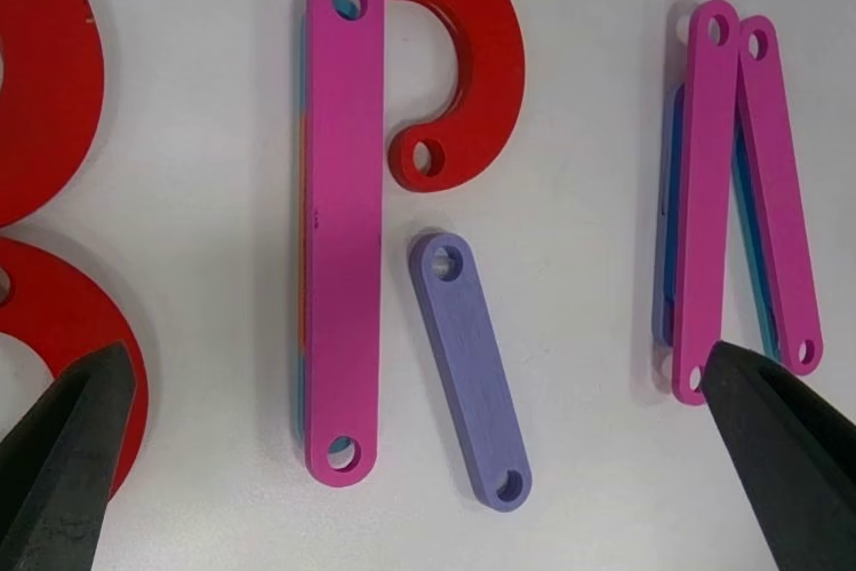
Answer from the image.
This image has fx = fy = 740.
**Which way across the photo must the long pink bar at (762,80) be dragged so that it reaches the purple plastic bar at (447,286)? Answer right or left.**
left

**As seen in the frame, should the purple plastic bar at (447,286) be carried up or down to reach the long pink bar at (762,80)?**
up

